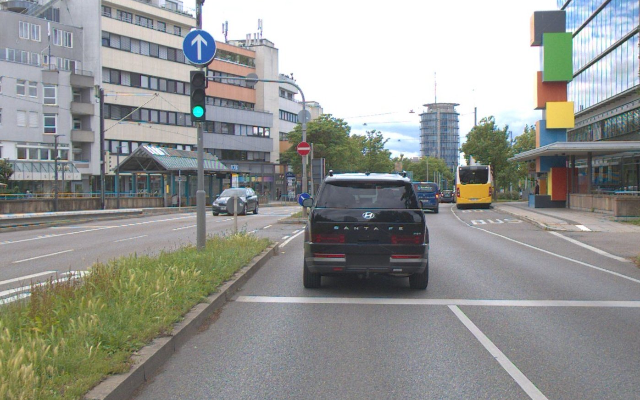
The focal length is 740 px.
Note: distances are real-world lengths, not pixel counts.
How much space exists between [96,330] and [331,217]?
440cm

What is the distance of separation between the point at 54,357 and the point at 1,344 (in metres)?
0.38

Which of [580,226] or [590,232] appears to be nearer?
[590,232]

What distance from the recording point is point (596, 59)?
2042 inches

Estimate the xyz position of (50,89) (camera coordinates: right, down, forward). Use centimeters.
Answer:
(-2772, -1083, 7771)

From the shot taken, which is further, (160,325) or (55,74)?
(55,74)

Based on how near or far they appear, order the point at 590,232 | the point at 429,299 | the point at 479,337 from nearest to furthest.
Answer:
1. the point at 479,337
2. the point at 429,299
3. the point at 590,232

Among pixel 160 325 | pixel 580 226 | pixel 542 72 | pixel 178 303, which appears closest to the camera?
pixel 160 325

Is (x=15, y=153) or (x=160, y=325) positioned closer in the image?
(x=160, y=325)

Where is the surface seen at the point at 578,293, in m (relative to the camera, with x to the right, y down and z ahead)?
(3.80, 1.32, 10.74)

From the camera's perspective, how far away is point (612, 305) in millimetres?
9684

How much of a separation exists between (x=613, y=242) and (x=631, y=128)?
27.9 m

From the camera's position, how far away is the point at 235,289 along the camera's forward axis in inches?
414

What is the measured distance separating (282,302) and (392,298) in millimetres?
1562

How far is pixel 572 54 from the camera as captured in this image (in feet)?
151

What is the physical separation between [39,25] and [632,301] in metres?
78.4

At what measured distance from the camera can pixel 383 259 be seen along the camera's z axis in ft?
32.9

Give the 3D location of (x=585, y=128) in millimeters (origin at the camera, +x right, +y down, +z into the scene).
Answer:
(21884, -5646, 60045)

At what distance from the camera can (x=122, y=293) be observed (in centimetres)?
756

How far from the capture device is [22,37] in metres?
76.4

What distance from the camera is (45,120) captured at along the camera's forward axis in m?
77.6

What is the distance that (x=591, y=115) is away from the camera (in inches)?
2229

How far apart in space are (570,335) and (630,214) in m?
23.0
